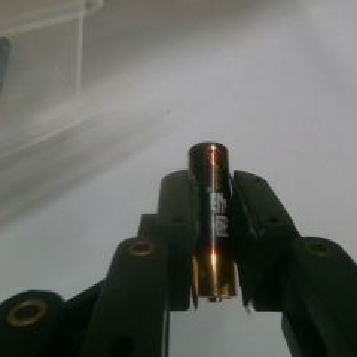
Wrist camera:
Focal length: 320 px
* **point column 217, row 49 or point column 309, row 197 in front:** Point column 309, row 197.
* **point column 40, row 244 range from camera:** 16.0 cm.
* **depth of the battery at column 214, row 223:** 9.1 cm.
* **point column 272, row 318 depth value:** 17.7 cm.
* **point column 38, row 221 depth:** 16.4 cm.
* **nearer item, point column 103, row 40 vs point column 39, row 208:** Point column 39, row 208.
